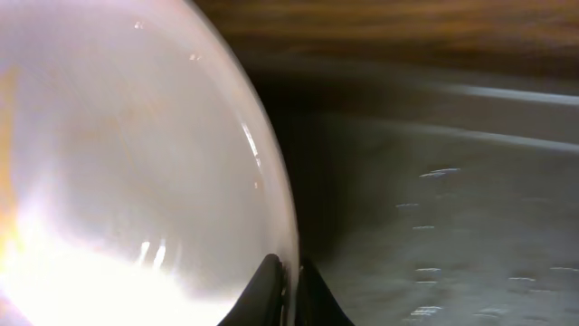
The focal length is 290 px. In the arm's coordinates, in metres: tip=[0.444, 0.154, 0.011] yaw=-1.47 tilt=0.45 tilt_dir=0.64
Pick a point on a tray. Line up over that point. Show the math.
Tray: pixel (434, 199)
Going straight down, the gripper lands at: (297, 252)
Error right in the picture ≈ 0.047 m
Error up in the picture ≈ 0.022 m
Picture right, in the arm's axes = (cos(yaw), sin(yaw)) = (cos(-1.47), sin(-1.47)) = (0.101, -0.995)
Picture up, in the arm's axes = (-sin(yaw), cos(yaw)) = (0.995, 0.101)
Move = error right × picture right + error up × picture up = 0.047 × (0.101, -0.995) + 0.022 × (0.995, 0.101) = (0.027, -0.045) m
Goal = tip + move = (0.444, 0.154) + (0.027, -0.045) = (0.471, 0.109) m
Distance to move = √(0.027² + (-0.045)²) = 0.052 m
Lined up before the move (within 0.02 m)? 0.052 ≥ 0.02, so no
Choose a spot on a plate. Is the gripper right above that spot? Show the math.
Plate: pixel (118, 182)
Going straight down, the gripper lands at: (297, 252)
Error right in the picture ≈ -0.072 m
Error up in the picture ≈ 0.025 m
Picture right, in the arm's axes = (cos(yaw), sin(yaw)) = (cos(-1.47), sin(-1.47)) = (0.101, -0.995)
Picture up, in the arm's axes = (-sin(yaw), cos(yaw)) = (0.995, 0.101)
Move = error right × picture right + error up × picture up = -0.072 × (0.101, -0.995) + 0.025 × (0.995, 0.101) = (0.018, 0.074) m
Goal = tip + move = (0.444, 0.154) + (0.018, 0.074) = (0.462, 0.228) m
Distance to move = √(0.018² + 0.074²) = 0.076 m
Lined up (within 0.02 m)? 0.076 ≥ 0.02, so no
